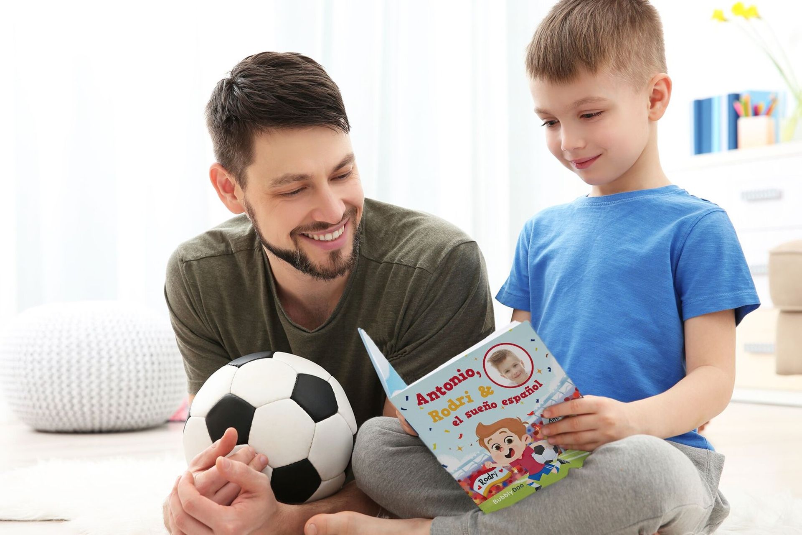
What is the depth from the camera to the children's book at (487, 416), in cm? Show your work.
Opposite edges: (359, 328), (494, 510)
True size across the line of sight ≈ 25.7 cm
Size in pixels = √((494 - 359)² + (510 - 328)²) = 227 px
Focal length ≈ 780 px
Distance = focal length · true size / size in pixels = 780 · 25.7 / 227 = 88.3 cm
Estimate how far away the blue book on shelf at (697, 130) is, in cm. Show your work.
Opposite edges: (697, 99), (697, 154)
True size across the line of sight ≈ 23.6 cm
Size in pixels = 154 - 99 = 55 px
Distance = focal length · true size / size in pixels = 780 · 23.6 / 55 = 334.7 cm
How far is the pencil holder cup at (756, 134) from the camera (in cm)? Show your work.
Opposite edges: (737, 132), (775, 132)
True size across the line of sight ≈ 15.3 cm
Size in pixels = 775 - 737 = 38 px
Distance = focal length · true size / size in pixels = 780 · 15.3 / 38 = 314.1 cm
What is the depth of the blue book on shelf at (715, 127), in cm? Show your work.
Opposite edges: (716, 96), (716, 152)
True size across the line of sight ≈ 23.8 cm
Size in pixels = 152 - 96 = 56 px
Distance = focal length · true size / size in pixels = 780 · 23.8 / 56 = 331.5 cm
